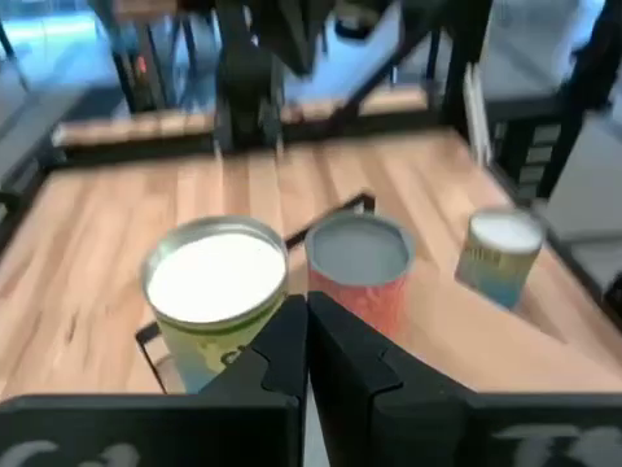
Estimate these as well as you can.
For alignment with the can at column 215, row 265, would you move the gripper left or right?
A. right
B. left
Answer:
B.
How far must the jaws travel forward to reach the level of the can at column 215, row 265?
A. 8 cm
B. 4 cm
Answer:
A.
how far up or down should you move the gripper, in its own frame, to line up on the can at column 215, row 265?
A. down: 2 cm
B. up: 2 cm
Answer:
A.
